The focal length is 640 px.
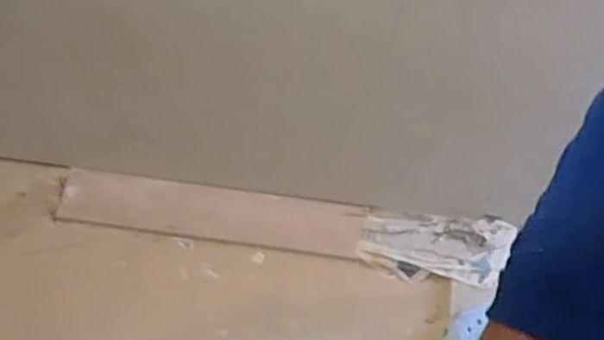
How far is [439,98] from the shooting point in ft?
3.550

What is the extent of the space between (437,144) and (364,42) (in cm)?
26.1

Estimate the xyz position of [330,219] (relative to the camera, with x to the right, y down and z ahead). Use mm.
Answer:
(53, 94, 1204)

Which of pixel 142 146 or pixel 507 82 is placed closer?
pixel 507 82

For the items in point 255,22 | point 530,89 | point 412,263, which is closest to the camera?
point 255,22

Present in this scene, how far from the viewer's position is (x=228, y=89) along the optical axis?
1072mm

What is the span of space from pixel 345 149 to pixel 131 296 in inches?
18.79

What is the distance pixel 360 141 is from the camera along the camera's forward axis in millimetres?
1139

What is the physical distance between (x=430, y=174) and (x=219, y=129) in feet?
1.304

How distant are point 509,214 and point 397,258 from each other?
22.9 cm

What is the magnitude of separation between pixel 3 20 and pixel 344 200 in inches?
26.09

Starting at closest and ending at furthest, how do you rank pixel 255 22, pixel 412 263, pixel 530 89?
pixel 255 22 < pixel 530 89 < pixel 412 263

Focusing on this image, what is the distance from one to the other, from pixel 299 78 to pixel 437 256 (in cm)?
41.8

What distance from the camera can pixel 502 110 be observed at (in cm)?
110.0

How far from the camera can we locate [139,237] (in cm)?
120.7

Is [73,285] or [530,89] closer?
[530,89]

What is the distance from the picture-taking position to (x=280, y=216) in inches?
47.51

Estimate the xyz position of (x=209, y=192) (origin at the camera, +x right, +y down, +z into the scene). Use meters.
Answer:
(-0.177, 0.044, 1.216)

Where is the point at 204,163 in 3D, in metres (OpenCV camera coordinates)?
(-0.182, -0.012, 1.184)

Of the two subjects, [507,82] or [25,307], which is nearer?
[507,82]

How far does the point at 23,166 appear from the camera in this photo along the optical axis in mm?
1273

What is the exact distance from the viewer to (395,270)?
1171 mm

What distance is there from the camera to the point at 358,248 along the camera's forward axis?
46.43 inches
